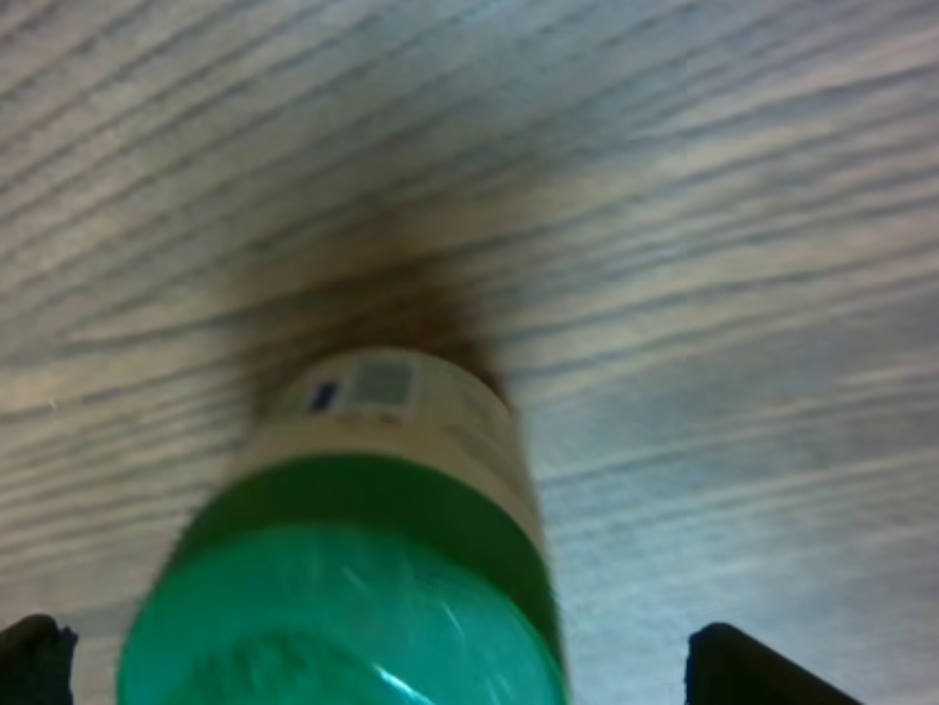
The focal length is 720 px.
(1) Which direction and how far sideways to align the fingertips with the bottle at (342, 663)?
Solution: 0.3 inches left
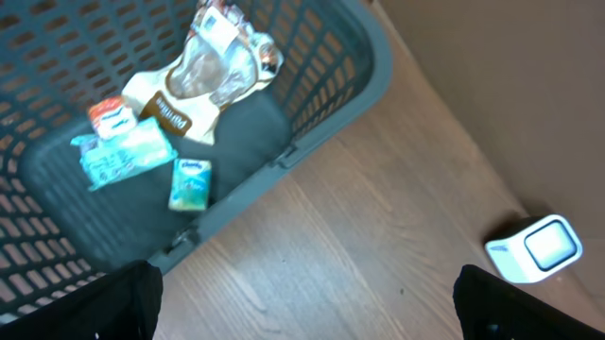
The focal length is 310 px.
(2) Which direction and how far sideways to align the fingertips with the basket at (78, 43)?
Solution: 10.2 inches left
